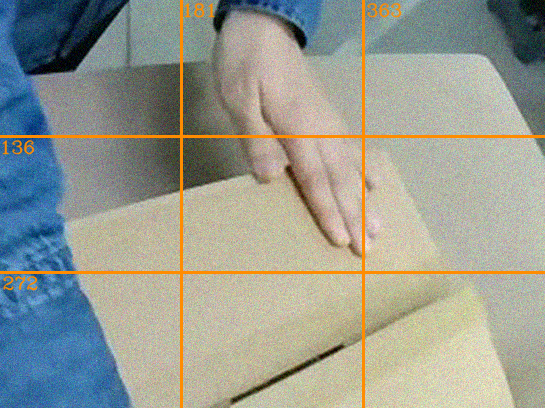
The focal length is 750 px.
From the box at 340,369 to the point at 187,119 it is 27.1cm.
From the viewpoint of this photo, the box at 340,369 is 45.1cm away.
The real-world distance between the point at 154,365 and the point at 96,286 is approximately 5.2cm.
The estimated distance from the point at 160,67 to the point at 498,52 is 248.7cm.
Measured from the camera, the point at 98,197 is 54.2cm away.
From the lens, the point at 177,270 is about 42.2cm away.
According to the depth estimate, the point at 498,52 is 286.5cm from the camera.
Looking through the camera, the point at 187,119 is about 62.6cm away.
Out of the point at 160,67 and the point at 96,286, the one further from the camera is the point at 160,67.
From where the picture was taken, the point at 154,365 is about 38.7cm away.
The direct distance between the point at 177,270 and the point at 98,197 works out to 14.7cm.
